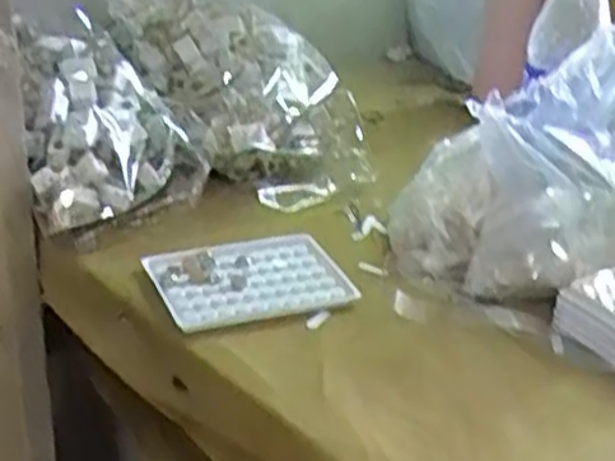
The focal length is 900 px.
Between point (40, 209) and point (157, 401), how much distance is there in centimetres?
19.0

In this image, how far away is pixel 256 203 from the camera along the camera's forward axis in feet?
2.587

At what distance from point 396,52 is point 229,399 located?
2.995ft

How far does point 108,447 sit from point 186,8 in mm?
527

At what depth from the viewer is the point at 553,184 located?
0.663 metres

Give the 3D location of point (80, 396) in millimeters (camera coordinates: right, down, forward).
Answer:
(-254, 187, 1028)

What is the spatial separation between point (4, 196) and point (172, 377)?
182mm

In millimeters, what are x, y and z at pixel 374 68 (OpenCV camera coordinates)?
(101, -244, 1347)

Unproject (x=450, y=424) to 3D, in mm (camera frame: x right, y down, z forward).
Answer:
(84, 115, 528)

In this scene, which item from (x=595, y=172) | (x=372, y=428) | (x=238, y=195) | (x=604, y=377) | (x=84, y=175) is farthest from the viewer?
(x=238, y=195)

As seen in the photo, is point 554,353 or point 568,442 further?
point 554,353

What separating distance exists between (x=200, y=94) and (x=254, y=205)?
0.544 ft

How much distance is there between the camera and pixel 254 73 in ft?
3.071

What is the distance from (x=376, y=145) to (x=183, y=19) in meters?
0.253

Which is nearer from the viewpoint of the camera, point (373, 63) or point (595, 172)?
point (595, 172)

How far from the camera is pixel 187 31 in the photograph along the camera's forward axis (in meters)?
0.992

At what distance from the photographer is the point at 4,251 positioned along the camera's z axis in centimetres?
66.7

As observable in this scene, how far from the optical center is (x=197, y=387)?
56.6 centimetres

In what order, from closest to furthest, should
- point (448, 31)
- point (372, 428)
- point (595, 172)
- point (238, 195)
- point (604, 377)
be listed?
point (372, 428) < point (604, 377) < point (595, 172) < point (238, 195) < point (448, 31)

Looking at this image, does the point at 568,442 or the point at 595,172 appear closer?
the point at 568,442

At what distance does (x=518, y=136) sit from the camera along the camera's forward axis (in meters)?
0.644

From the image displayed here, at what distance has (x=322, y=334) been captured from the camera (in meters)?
0.610

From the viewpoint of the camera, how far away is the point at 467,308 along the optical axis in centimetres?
64.2
